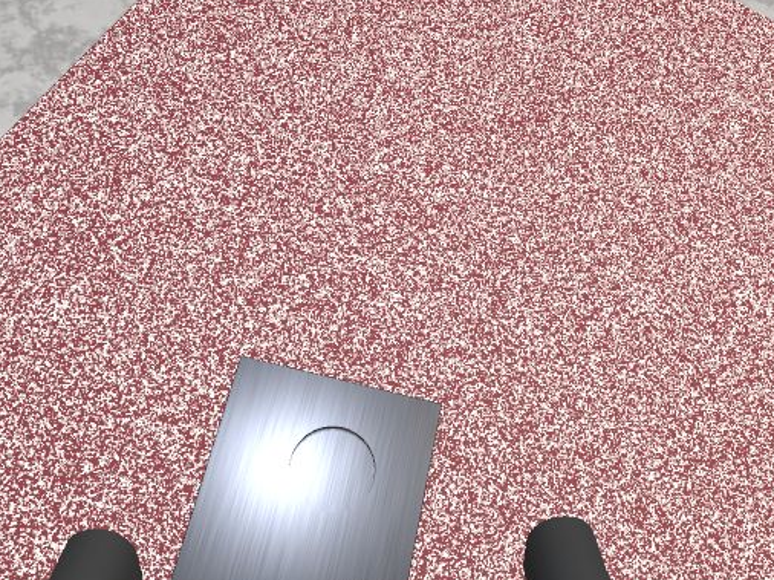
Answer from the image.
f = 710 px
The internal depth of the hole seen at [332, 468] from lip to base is 4 millimetres.
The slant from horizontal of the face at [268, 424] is 0 deg.
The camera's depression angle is 65 deg.
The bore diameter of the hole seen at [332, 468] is 36 millimetres.
